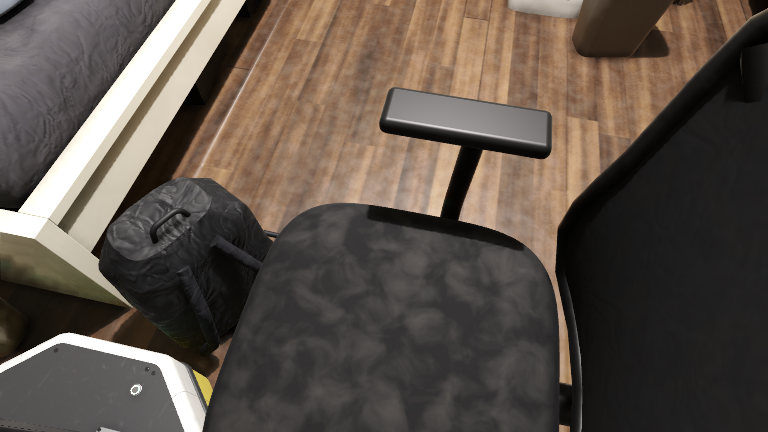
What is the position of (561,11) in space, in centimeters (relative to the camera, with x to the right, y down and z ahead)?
(70.6, -81.4, 176.6)

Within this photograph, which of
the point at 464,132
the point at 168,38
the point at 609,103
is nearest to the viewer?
the point at 464,132

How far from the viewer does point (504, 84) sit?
1.587 m

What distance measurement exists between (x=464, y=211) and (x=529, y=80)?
0.625 metres

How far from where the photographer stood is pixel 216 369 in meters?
1.072

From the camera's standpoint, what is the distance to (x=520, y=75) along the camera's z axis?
1.612 meters

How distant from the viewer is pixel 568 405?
63.3 centimetres

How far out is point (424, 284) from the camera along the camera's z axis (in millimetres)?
657

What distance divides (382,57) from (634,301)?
1.376 meters

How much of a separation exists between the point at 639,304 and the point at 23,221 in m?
1.023

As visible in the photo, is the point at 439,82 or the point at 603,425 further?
the point at 439,82

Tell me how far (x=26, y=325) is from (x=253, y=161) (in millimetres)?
717

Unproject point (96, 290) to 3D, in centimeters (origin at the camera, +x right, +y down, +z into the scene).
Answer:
(-68.5, 17.8, 105.8)

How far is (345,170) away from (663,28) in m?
1.419

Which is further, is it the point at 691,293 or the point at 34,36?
the point at 34,36

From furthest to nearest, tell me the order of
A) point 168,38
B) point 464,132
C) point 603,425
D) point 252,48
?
point 252,48 > point 168,38 > point 464,132 > point 603,425

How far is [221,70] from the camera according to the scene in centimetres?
160.6

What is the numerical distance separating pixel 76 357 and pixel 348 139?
36.42 inches

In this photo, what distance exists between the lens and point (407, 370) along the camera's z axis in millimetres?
593

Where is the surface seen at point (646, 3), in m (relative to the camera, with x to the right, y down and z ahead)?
(0.862, -0.698, 1.458)

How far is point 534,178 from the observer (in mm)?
1376

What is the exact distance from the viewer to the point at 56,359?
0.829 m
